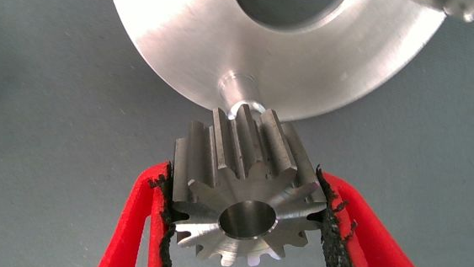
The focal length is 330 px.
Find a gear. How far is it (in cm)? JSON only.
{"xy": [248, 192], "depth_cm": 8.0}
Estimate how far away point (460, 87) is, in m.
0.167
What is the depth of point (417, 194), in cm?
20.7
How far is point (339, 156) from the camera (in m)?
0.184
